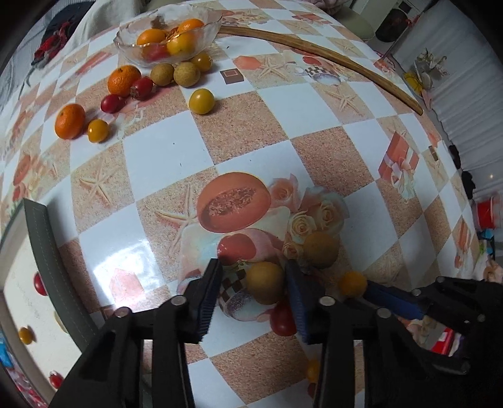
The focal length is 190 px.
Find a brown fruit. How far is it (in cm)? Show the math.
Location: (266, 282)
Edge pixels: (245, 283), (284, 283)
Size in pixels = 284 - 245 = 39 px
Actual size ~ 2.4 cm
Depth = focal length * actual size / size in pixels = 190 * 2.4 / 39 = 11.7 cm
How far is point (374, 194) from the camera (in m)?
0.16
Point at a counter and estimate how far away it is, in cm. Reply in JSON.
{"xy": [163, 150], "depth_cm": 13.7}
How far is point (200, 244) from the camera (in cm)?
12.8
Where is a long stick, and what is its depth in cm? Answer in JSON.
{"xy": [345, 63], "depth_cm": 18.9}
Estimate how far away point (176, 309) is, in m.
0.07
